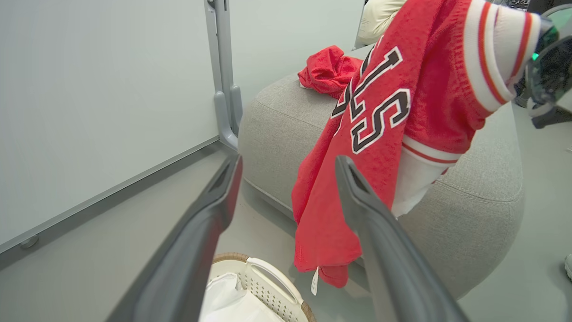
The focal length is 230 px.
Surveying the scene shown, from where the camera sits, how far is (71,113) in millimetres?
474

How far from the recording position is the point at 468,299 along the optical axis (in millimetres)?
516

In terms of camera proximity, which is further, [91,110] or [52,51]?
[91,110]

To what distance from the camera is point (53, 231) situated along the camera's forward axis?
1.839ft

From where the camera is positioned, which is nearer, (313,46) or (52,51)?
(52,51)

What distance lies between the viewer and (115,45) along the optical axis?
1.609 feet

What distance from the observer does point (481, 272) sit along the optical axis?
0.353m

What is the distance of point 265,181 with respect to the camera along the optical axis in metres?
0.562

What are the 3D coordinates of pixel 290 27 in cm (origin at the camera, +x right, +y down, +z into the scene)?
(2.0, -50.5, 86.9)

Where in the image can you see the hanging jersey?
(404, 105)

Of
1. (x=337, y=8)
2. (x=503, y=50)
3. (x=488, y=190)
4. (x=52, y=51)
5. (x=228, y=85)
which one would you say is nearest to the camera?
(x=503, y=50)

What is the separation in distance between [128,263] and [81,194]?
217 millimetres

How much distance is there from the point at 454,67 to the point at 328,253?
233 millimetres

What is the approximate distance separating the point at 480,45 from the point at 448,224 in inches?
11.48

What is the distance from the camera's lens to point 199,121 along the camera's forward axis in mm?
751

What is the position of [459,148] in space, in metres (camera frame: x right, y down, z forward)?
(0.143, -0.010, 0.187)

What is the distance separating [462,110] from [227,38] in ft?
2.314

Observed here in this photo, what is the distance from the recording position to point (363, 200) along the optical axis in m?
0.092
